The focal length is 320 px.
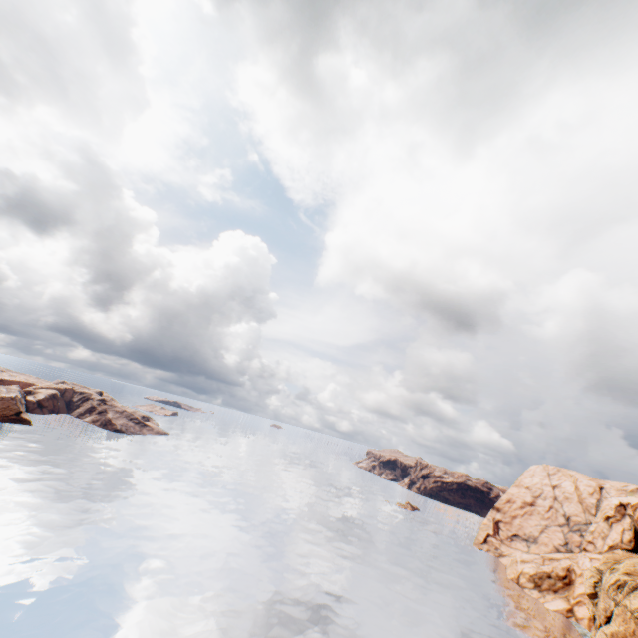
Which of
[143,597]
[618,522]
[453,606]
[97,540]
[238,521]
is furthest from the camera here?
[618,522]

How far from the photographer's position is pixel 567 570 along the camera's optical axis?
66.9 metres

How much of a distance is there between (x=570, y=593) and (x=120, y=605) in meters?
81.5

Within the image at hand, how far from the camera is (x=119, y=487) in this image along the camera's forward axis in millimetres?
66188

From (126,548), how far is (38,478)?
98.5 ft

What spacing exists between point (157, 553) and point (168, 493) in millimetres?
26721

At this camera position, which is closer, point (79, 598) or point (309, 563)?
point (79, 598)

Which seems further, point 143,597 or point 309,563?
point 309,563

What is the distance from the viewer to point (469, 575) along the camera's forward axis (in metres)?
69.0

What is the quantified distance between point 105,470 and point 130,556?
39.7 meters

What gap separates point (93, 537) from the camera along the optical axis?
45656 mm

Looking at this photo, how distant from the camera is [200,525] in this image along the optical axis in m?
58.7

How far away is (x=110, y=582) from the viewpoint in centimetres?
3738

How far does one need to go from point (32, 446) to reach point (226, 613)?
7178 cm

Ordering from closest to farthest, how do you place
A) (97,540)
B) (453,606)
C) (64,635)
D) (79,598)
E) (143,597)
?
(64,635), (79,598), (143,597), (97,540), (453,606)

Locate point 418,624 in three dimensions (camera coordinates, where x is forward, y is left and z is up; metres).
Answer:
(45.53, -14.16, -43.61)

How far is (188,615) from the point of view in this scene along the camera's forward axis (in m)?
35.5

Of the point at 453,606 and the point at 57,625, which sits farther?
the point at 453,606

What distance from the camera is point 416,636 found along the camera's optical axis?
4256 centimetres

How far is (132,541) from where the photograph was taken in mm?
47250

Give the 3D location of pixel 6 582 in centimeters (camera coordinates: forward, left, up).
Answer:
(3328, 3261, -2751)

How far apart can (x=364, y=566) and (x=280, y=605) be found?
2429cm

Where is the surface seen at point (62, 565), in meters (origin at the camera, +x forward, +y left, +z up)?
(38.12, 30.68, -29.49)
